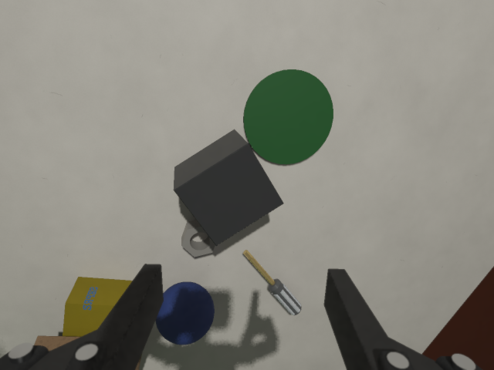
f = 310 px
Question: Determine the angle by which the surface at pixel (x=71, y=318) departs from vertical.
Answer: Approx. 90 deg

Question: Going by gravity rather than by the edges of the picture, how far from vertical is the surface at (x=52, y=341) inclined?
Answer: Approx. 21 deg

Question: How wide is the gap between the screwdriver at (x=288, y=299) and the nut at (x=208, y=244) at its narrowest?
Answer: Approx. 35 millimeters

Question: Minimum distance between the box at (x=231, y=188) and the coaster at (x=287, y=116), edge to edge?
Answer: Approx. 5 millimeters

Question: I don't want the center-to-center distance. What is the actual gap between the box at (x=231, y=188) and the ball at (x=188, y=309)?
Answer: Approx. 69 millimeters

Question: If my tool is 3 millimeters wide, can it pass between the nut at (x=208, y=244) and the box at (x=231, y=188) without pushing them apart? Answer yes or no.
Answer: Yes

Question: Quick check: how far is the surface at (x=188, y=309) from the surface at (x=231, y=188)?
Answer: Approx. 131 millimeters

